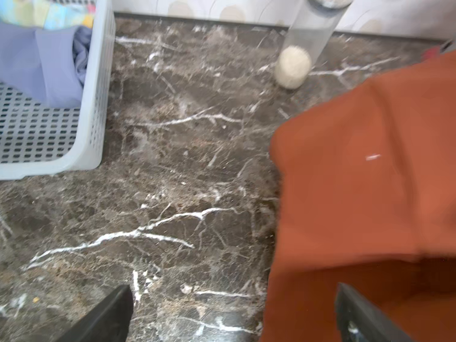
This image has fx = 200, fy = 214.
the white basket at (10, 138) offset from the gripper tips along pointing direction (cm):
26.2
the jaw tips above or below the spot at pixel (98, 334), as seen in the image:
above
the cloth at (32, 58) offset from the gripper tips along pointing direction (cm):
25.3
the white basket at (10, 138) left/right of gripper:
left
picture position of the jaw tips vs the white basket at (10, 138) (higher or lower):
lower
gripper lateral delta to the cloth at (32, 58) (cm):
left 27.0
